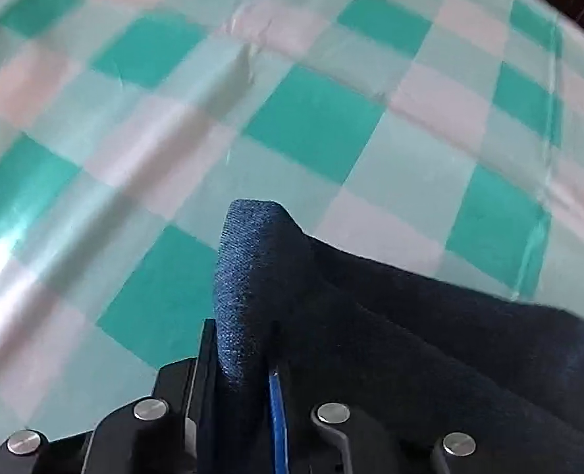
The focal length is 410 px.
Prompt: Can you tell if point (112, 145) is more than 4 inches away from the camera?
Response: yes

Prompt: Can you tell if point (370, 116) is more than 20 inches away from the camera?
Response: no

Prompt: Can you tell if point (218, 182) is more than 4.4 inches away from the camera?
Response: yes

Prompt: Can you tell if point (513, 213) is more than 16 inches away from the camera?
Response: no

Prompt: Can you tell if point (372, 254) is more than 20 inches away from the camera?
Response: no

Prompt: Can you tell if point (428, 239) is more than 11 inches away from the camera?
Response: no

